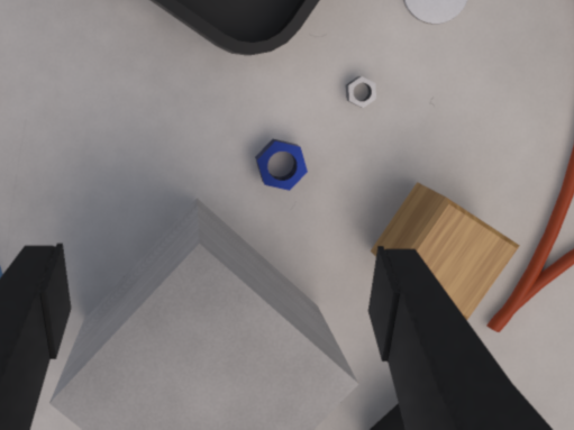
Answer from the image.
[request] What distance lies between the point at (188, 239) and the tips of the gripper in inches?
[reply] 2.3
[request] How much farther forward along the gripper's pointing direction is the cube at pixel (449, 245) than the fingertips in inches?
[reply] 2.6
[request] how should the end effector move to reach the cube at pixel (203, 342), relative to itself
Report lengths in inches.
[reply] 0.2 left, 1.8 down, 1.1 forward
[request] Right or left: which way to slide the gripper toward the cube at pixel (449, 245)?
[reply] right
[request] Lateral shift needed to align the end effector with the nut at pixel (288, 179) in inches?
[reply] 0.9 right
